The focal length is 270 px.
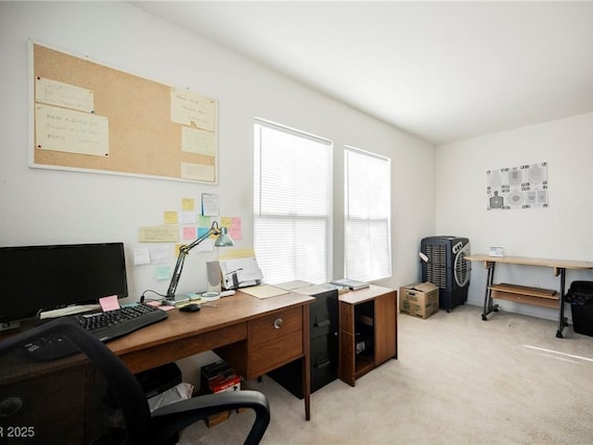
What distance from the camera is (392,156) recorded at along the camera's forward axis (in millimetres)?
3701

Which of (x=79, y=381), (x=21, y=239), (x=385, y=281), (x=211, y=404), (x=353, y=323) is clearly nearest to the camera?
(x=79, y=381)

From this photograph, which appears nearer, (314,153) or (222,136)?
(222,136)

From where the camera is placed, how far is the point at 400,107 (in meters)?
3.12

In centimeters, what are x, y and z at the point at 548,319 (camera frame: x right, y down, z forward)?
(324, 124, 335)

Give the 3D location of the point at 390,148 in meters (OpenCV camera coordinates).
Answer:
(1.29, -1.01, 3.67)

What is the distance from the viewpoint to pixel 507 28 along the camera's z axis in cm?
182

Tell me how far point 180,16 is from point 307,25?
839mm

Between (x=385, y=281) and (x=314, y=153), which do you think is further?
(x=385, y=281)

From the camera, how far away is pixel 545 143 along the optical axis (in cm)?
340

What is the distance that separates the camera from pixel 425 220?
14.0 ft

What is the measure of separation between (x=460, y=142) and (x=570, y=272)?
90.3 inches

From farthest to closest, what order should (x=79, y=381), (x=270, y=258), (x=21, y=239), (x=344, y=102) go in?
(x=344, y=102), (x=270, y=258), (x=21, y=239), (x=79, y=381)

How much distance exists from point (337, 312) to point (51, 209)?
192 cm

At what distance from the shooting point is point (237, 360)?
5.11ft

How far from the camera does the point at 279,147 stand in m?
2.56

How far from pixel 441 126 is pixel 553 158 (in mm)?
1434

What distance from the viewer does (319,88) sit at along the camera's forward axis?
8.93 ft

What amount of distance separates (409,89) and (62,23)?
2.67 m

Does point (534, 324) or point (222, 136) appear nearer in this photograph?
point (222, 136)

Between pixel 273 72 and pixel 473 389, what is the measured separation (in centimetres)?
302

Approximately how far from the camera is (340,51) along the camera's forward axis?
7.00 feet

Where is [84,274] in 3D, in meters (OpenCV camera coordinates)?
(-1.07, 0.27, 1.45)
